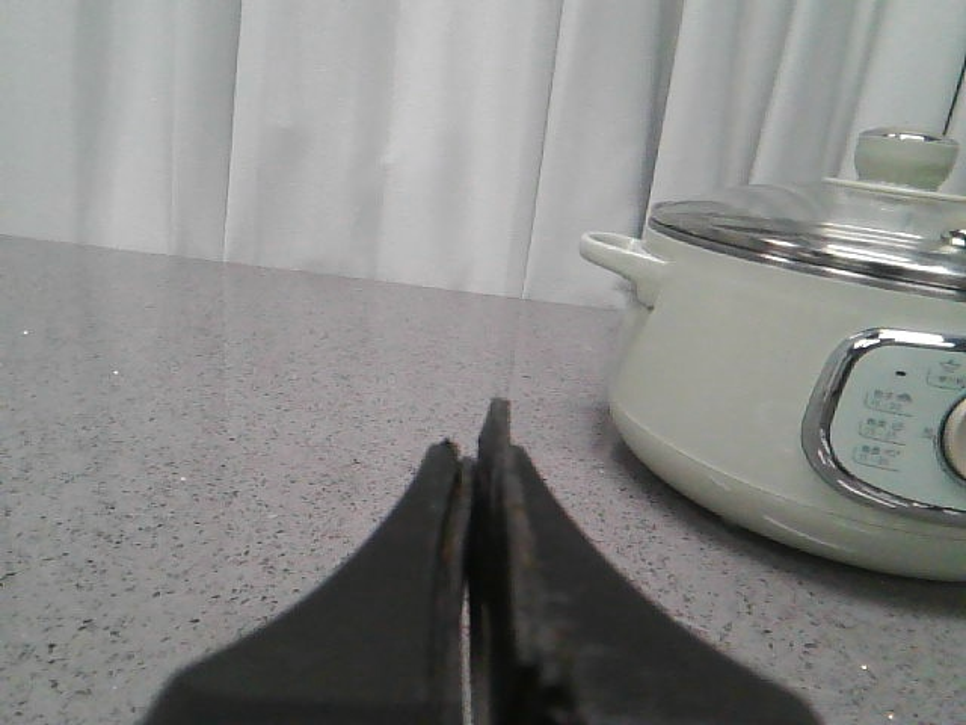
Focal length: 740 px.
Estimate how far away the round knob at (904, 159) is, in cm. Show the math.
True size ≈ 2.6 cm
Edges: (901, 184), (909, 130)
Apparent size = sqrt((909 - 901)^2 + (184 - 130)^2) = 55 px
Distance = focal length * true size / apparent size = 740 * 2.6 / 55 = 35.0 cm
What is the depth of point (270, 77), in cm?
72.0
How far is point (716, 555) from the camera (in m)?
0.33
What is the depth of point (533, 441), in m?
0.43
